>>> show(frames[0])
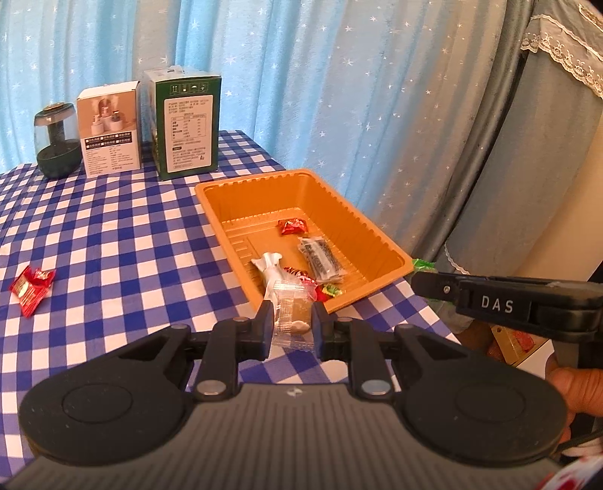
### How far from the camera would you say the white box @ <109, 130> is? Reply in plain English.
Roughly 0.458 meters from the viewpoint.

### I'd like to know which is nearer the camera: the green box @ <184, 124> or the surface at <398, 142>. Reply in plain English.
The green box @ <184, 124> is nearer the lens.

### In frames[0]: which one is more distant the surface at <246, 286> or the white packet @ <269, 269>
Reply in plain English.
The white packet @ <269, 269> is the more distant one.

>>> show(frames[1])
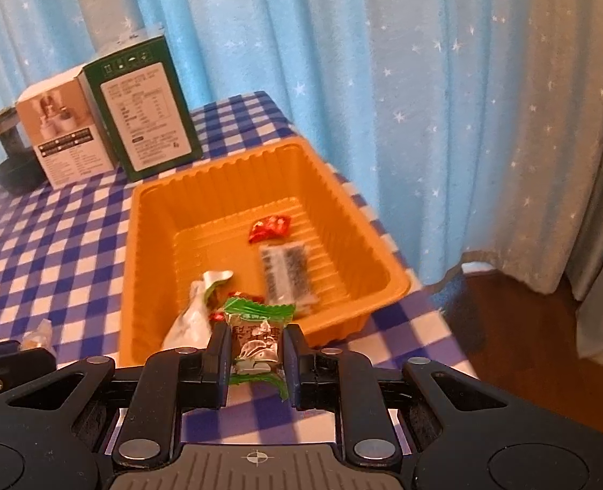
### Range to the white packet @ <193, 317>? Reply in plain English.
0.328 meters, roughly.

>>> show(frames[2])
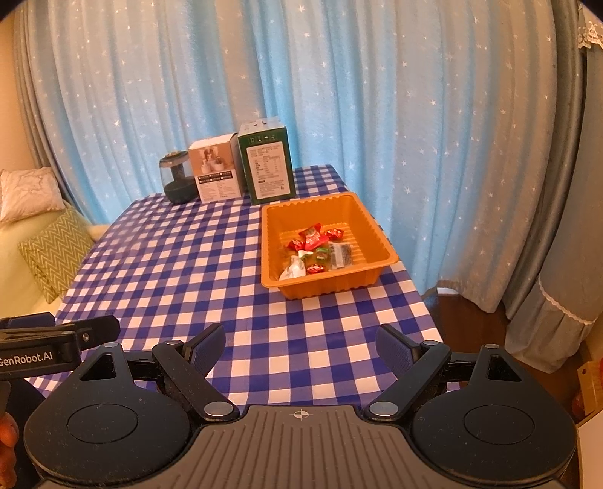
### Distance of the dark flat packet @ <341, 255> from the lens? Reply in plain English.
The depth is 0.517 meters.

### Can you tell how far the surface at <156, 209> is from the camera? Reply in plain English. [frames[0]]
About 0.443 meters.

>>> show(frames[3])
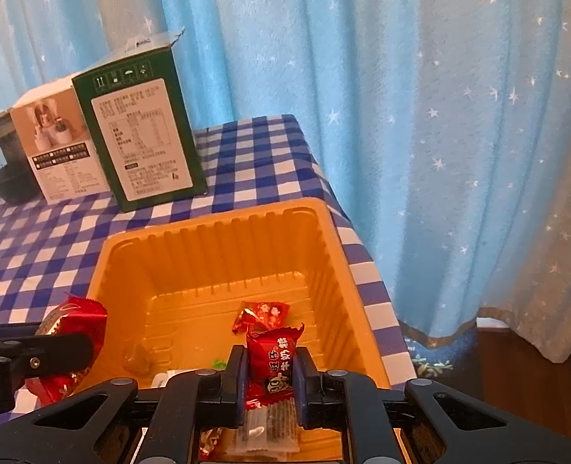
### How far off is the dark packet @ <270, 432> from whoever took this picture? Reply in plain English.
Around 0.228 meters.

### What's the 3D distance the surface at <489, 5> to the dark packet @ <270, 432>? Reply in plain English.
Approximately 0.705 meters.

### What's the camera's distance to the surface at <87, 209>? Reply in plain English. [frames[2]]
Roughly 1.355 meters.

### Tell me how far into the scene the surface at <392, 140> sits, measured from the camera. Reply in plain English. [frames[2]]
Its depth is about 0.918 meters.

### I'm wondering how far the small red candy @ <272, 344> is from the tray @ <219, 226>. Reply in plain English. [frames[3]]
approx 0.225 meters

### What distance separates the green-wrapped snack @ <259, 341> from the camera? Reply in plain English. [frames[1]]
The green-wrapped snack @ <259, 341> sits about 0.136 meters away.

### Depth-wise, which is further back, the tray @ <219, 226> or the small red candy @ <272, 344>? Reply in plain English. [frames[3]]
The tray is deeper.

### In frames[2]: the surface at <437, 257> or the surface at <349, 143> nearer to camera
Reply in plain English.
The surface at <349, 143> is in front.

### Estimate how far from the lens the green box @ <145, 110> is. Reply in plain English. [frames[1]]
0.528 meters or so.

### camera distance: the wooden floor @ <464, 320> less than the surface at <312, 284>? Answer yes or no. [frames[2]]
No

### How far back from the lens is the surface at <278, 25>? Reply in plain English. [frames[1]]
Estimated at 0.772 meters.

